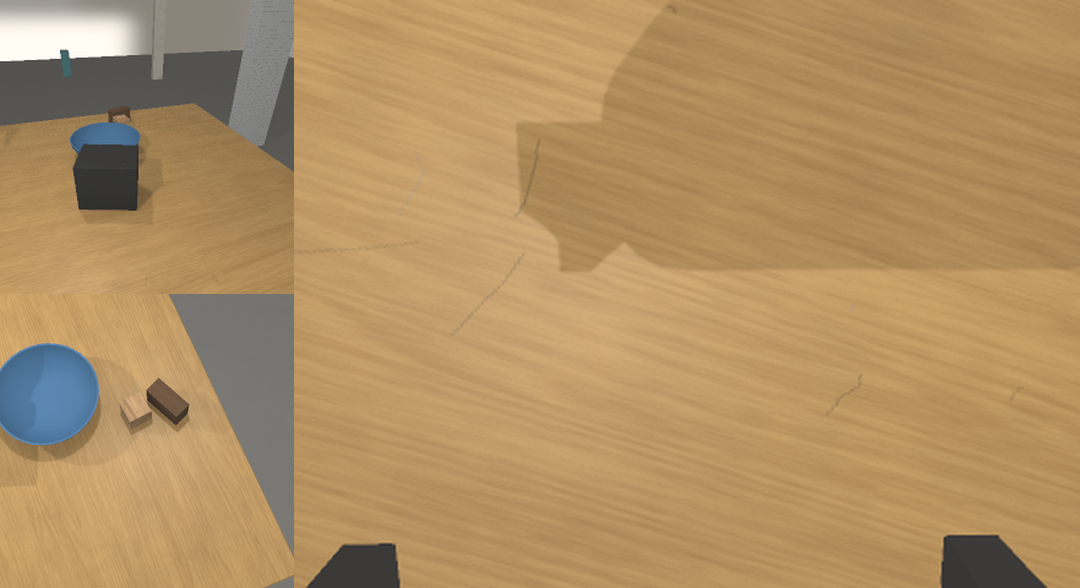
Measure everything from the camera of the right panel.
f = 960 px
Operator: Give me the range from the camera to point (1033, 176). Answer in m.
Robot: 0.23
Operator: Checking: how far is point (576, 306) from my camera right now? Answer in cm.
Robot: 24
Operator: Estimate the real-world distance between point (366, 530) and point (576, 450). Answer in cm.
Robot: 6
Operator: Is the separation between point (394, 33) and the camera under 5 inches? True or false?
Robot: False
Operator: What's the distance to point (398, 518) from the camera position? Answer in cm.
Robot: 25
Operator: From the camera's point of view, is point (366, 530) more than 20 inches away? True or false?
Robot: False
